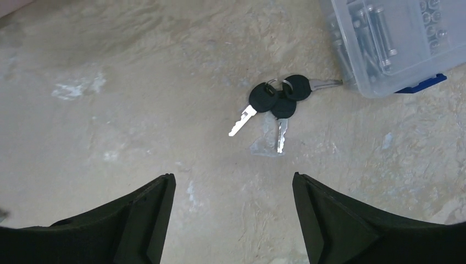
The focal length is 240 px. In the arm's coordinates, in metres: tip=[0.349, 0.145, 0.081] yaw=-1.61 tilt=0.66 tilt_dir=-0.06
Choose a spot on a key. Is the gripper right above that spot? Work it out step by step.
Key: at (264, 94)
Spot straight below the gripper: (233, 153)
Error right in the image ≈ 0.026 m
Error up in the image ≈ 0.052 m
Image right, in the arm's axes = (cos(yaw), sin(yaw)) = (cos(-1.61), sin(-1.61)) = (-0.039, -0.999)
Image up, in the arm's axes = (-sin(yaw), cos(yaw)) = (0.999, -0.039)
Move = error right × image right + error up × image up = 0.026 × (-0.039, -0.999) + 0.052 × (0.999, -0.039) = (0.051, -0.028) m
Target = tip + move = (0.349, 0.145) + (0.051, -0.028) = (0.400, 0.117) m
Length of the move = √(0.051² + (-0.028)²) = 0.058 m
Lined up (within 0.02 m)? 0.058 ≥ 0.02, so no
